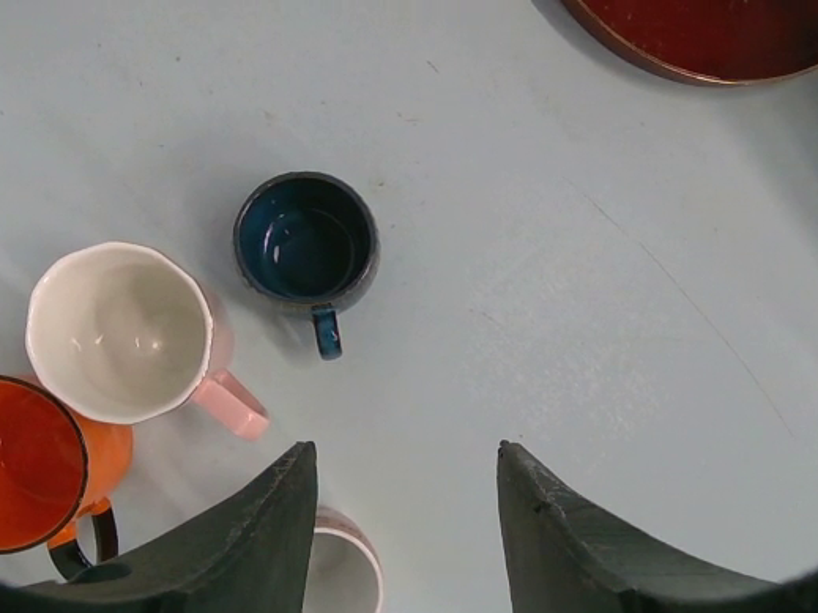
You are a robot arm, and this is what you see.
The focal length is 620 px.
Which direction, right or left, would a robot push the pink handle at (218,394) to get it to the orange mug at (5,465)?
left

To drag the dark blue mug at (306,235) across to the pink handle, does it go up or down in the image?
down

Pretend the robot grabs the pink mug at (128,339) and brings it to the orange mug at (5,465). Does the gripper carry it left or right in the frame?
left

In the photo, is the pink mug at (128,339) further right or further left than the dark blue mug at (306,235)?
left

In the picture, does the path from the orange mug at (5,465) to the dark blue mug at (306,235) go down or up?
up

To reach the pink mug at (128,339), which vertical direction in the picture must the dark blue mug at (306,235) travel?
down

